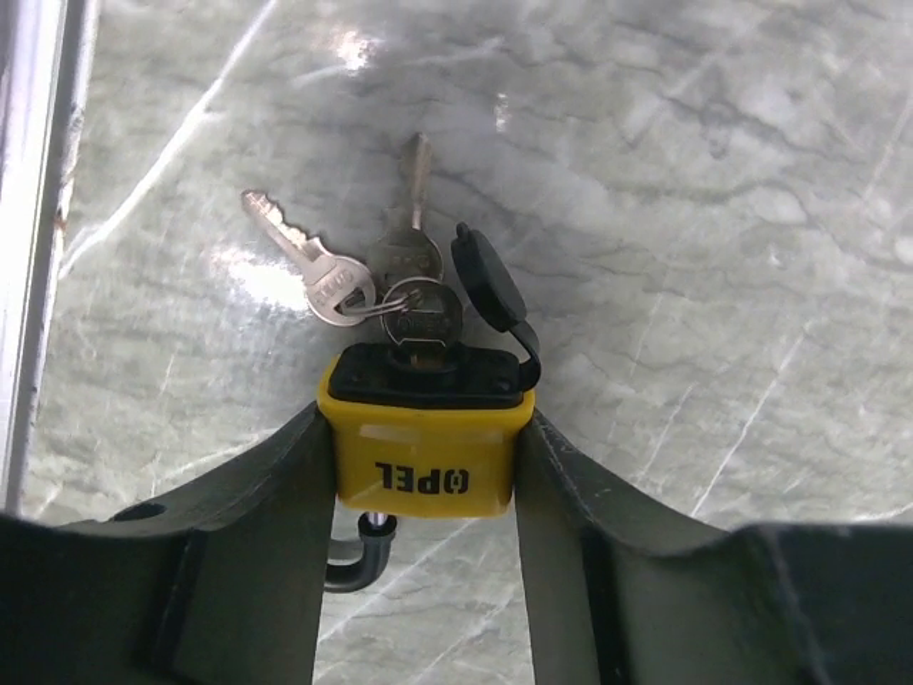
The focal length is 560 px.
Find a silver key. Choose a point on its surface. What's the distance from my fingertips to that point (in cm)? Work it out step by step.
Where the fingertips would meet: pixel (432, 412), depth: about 14.9 cm
Silver key: pixel (432, 324), depth: about 13.1 cm
Ahead = object depth - fingertip depth = 13.1 - 14.9 = -1.8 cm
Right of the fingertips: about 0.1 cm
Down from the fingertips: about -2.3 cm
Total distance = sqrt(ahead^2 + right^2 + down^2) = sqrt((-1.8)^2 + 0.1^2 + (-2.3)^2) = 2.9 cm
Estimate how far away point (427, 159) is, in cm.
13.0
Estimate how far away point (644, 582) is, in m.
0.050
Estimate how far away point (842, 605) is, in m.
0.032
